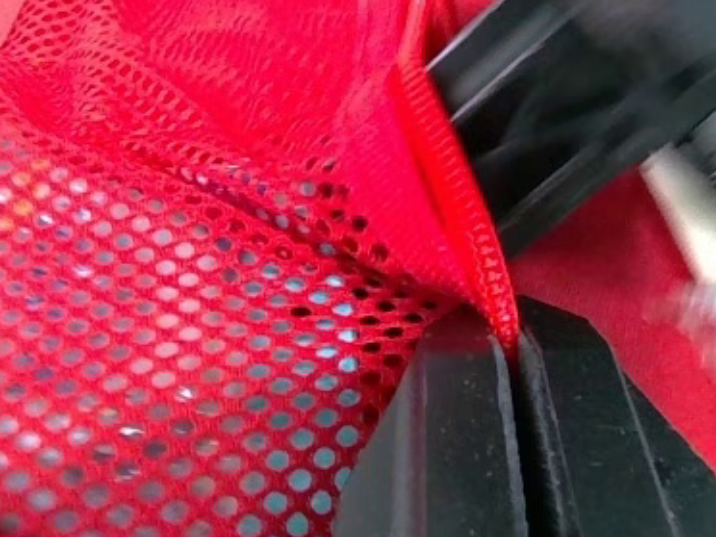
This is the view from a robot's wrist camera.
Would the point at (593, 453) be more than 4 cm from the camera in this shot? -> Yes.
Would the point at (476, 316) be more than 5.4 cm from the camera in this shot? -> Yes.
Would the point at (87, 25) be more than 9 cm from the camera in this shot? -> Yes.
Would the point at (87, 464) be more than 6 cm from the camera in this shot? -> Yes.
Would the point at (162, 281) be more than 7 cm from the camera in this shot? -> Yes.
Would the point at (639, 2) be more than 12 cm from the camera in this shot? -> No.
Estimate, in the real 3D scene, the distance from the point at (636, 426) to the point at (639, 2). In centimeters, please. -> 4.3 cm.
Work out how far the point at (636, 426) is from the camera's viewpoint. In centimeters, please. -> 6.4 cm.
